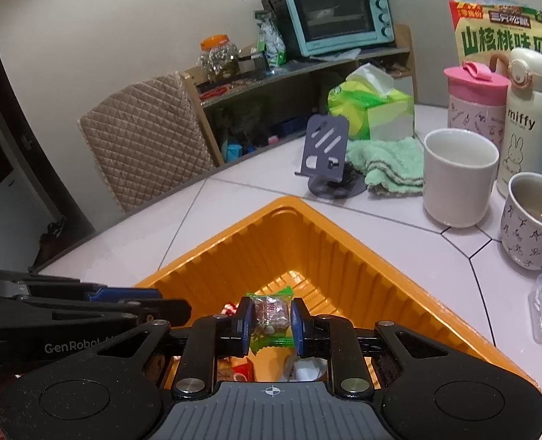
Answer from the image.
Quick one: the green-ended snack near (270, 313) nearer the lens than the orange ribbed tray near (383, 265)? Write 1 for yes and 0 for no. 1
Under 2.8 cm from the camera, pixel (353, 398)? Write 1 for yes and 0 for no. 0
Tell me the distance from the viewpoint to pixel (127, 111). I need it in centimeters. 88.1 cm.
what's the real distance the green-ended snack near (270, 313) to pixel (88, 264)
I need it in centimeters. 42.4 cm.
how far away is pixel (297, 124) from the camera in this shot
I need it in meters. 1.173 m.
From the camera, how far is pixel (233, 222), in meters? 0.378 m.
